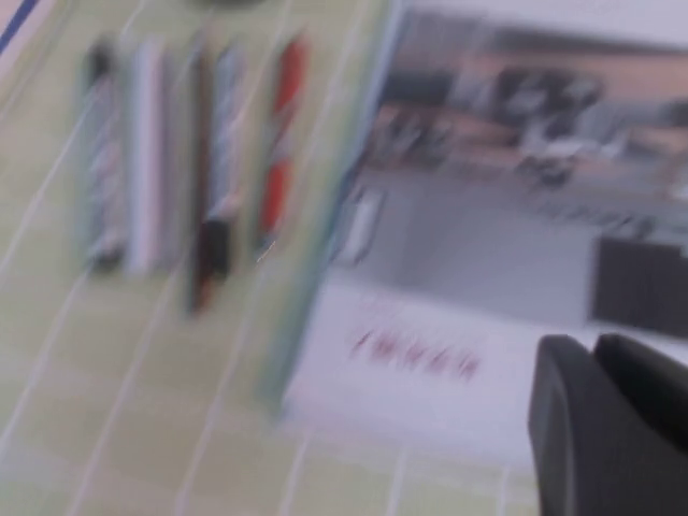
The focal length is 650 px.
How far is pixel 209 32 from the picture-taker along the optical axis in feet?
1.396

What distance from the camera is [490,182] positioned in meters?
0.358

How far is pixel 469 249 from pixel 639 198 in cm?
9.6

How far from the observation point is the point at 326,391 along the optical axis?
0.313 m

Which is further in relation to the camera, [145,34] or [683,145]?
[145,34]

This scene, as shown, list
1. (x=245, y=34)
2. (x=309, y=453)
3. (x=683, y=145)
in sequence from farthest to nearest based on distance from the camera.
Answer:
(x=245, y=34)
(x=683, y=145)
(x=309, y=453)

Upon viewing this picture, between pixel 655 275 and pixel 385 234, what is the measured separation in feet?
0.449

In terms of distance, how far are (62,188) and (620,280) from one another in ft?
1.019

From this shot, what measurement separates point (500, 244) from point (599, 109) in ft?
0.352

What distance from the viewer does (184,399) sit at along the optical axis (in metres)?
0.322

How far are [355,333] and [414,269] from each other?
4.7 centimetres

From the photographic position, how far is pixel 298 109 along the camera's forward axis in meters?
0.398

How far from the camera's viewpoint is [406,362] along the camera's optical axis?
31.6 centimetres

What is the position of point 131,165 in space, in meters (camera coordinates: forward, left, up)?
(0.378, 0.118, 0.058)

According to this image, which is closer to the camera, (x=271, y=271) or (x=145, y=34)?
(x=271, y=271)

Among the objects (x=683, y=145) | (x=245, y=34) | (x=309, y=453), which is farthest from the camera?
(x=245, y=34)

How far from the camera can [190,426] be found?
1.038 feet

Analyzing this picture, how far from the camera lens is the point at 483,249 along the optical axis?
0.340 m

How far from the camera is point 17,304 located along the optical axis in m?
0.349

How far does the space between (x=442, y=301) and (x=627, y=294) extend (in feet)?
0.299

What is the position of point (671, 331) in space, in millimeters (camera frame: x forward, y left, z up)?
(317, -162, -32)

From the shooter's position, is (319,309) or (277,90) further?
(277,90)

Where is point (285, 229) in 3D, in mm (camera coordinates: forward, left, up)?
(363, 28, 20)
